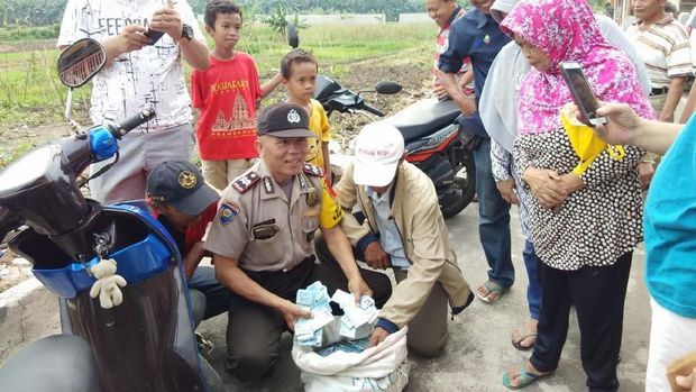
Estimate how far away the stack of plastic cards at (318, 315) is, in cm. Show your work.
Endpoints: (316, 281), (312, 347)
True size: about 26.7 cm
Apparent size = sqrt((316 - 312)^2 + (347 - 281)^2) = 66 px
Focal length: about 560 px
Distance = focal length * true size / apparent size = 560 * 26.7 / 66 = 226.5 cm
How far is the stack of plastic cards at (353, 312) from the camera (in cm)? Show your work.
Endpoints: (352, 293), (352, 340)
True size: about 19.0 cm
Apparent size = 340 - 293 = 47 px
Distance = focal length * true size / apparent size = 560 * 19.0 / 47 = 226.4 cm
